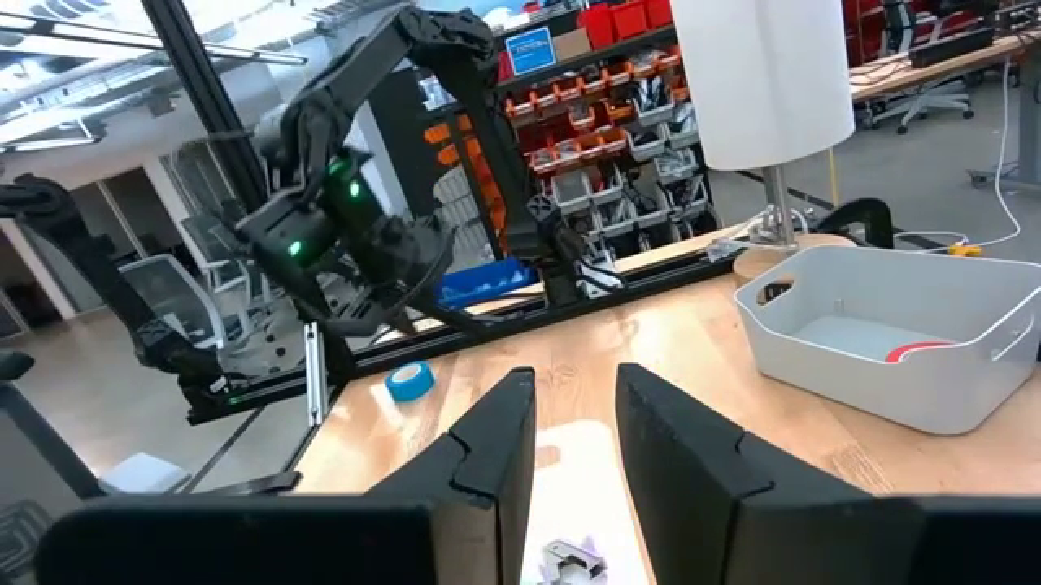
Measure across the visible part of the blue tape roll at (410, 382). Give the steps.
True size ≈ 5.9 cm
Opposite edges: (391, 392), (432, 372)
Size in the image = √((432 - 391)² + (392 - 372)²) = 46 px
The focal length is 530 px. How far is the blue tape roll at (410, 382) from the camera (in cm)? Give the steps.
Distance from the camera = focal length · true size / size in the image = 530 · 5.9 / 46 = 68.0 cm
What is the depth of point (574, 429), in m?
0.39
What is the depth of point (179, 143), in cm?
469.4
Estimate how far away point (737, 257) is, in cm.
71.6
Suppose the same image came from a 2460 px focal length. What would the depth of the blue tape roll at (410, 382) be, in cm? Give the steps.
Distance from the camera = focal length · true size / size in the image = 2460 · 5.9 / 46 = 315.5 cm
